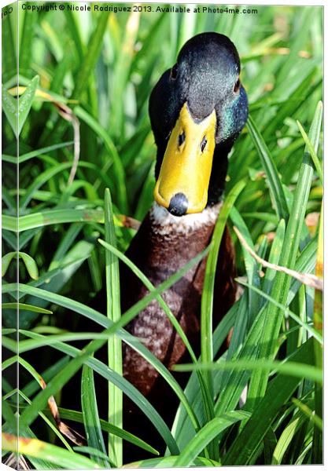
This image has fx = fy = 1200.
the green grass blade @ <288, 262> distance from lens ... 20.3 in.
